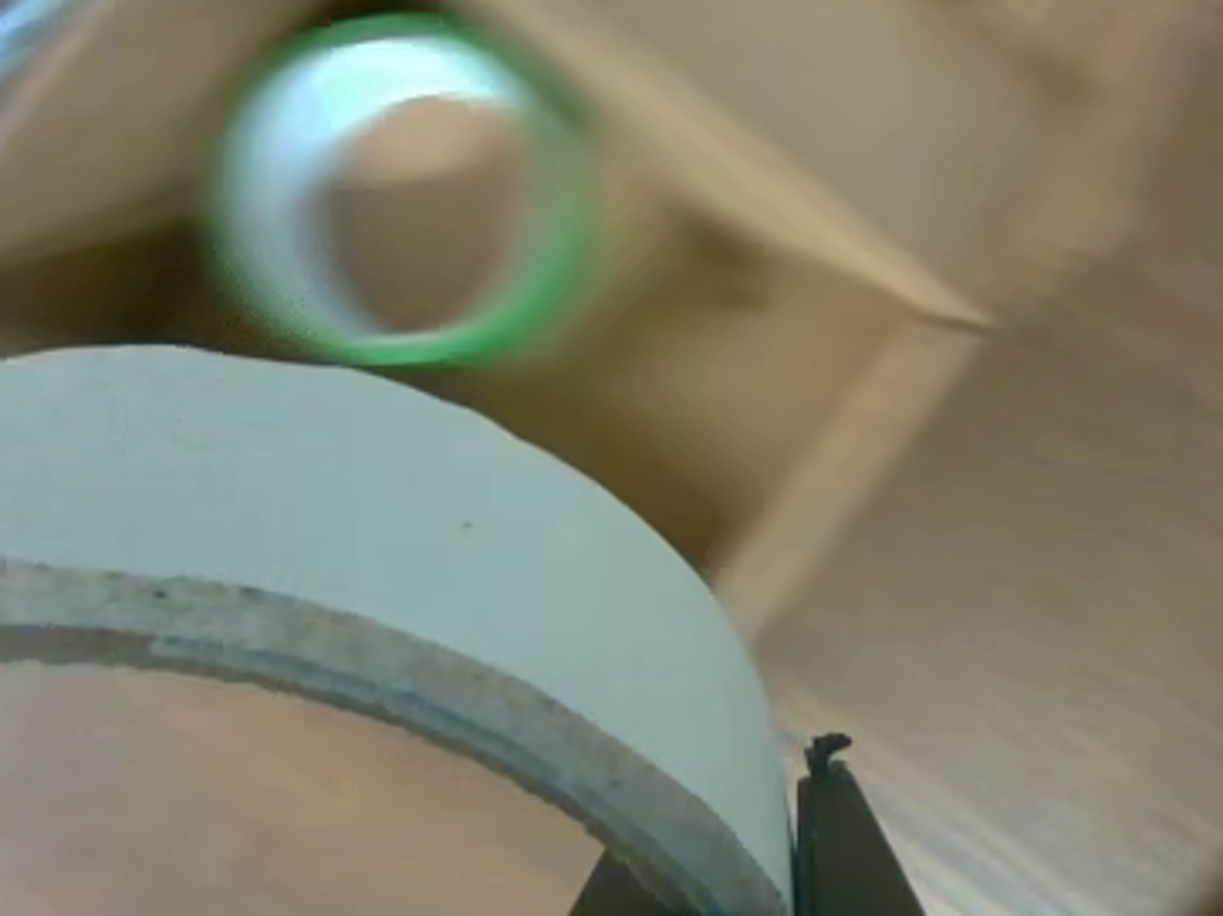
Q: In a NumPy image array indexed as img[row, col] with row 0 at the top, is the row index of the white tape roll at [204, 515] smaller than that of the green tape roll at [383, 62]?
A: no
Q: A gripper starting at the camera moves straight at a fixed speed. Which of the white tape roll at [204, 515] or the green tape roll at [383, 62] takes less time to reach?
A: the white tape roll
